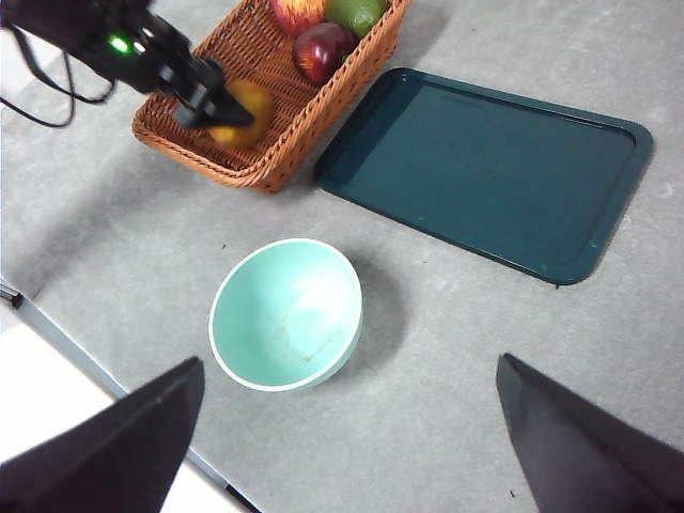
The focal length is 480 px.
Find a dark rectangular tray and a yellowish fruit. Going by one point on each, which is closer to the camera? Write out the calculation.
Dark rectangular tray: pixel (487, 170), depth ≈ 42.7 cm
Yellowish fruit: pixel (253, 98), depth ≈ 49.1 cm
Depths: 42.7 < 49.1
Closer to the camera: dark rectangular tray
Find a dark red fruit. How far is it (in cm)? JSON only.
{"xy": [324, 48], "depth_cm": 47.2}
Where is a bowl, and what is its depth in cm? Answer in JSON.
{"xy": [288, 311], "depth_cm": 41.2}
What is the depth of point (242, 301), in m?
0.385
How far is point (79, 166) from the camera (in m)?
0.592
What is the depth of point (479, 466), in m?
0.323
